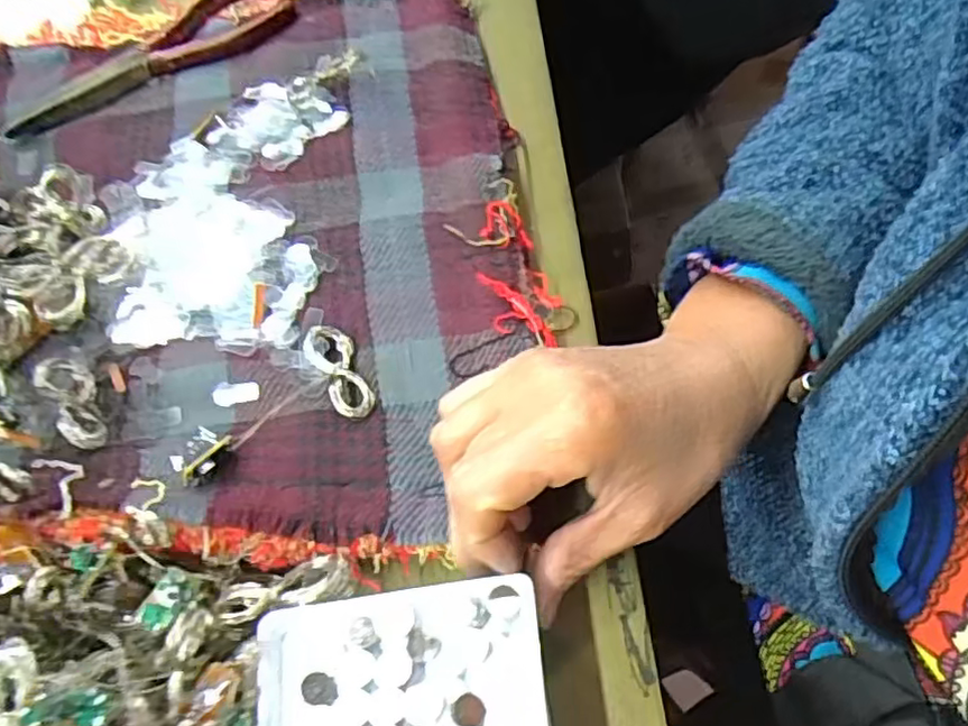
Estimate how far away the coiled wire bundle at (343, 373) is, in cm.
29.2
